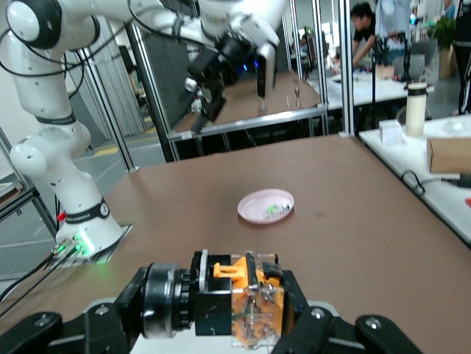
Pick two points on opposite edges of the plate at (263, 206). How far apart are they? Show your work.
Actual span: about 18.0 cm
Edges: (238, 206), (293, 206)
Span in pixels = 293 - 238 = 55 px
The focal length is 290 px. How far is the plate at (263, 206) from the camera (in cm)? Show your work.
Distance from the camera = focal length * actual span / span in pixels = 290 * 18.0 / 55 = 94.9 cm
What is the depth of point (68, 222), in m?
0.84
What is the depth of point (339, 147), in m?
1.27
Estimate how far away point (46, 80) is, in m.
0.69
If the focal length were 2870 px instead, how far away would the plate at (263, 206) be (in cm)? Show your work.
Distance from the camera = focal length * actual span / span in pixels = 2870 * 18.0 / 55 = 939.3 cm
